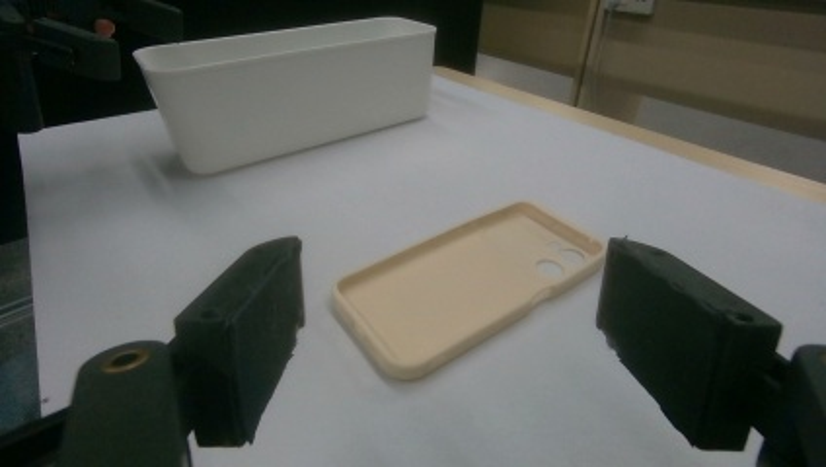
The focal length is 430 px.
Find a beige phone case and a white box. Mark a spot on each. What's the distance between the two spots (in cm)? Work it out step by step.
Beige phone case: pixel (429, 302), depth ~ 25.3 cm
White box: pixel (265, 94), depth ~ 36.3 cm
Difference in the image plane ~ 21.1 cm
Depth difference = 36.3 - 25.3 = 11.0 cm
Straight-line distance = sqrt(difference in the image plane**2 + depth difference**2) = sqrt(21.1**2 + 11.0**2) = 23.8 cm
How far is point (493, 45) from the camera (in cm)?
203.0
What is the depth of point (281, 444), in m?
0.184
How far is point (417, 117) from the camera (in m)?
0.477
